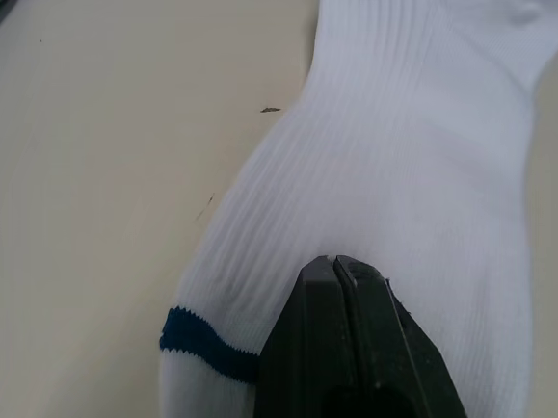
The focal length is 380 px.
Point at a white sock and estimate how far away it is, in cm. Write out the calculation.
Pixel: (391, 168)
Endpoints: (219, 207), (528, 254)
Apparent size = √((528 - 219)² + (254 - 207)²) = 313 px
True size ≈ 8.4 cm
Distance = focal length · true size / apparent size = 380 · 8.4 / 313 = 10.2 cm
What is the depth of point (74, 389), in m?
0.09
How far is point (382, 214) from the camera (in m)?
0.10
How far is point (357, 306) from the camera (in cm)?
6.6
